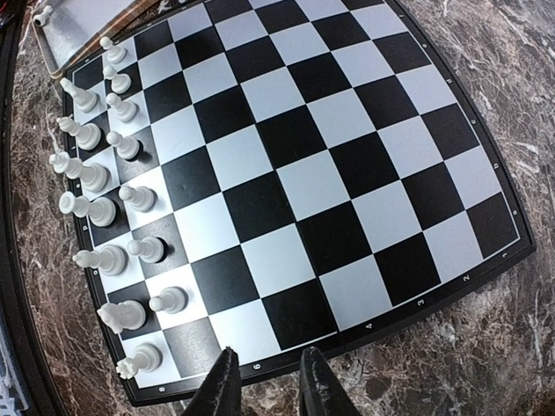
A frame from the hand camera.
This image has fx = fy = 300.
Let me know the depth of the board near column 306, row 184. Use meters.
0.165 m.
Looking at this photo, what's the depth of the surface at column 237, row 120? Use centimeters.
17.5 cm.
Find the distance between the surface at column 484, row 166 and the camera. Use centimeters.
15.6 cm.
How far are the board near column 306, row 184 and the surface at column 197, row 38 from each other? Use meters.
0.136 m.
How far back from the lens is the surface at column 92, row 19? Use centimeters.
23.2 cm.
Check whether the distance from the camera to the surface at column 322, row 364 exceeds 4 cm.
Yep.
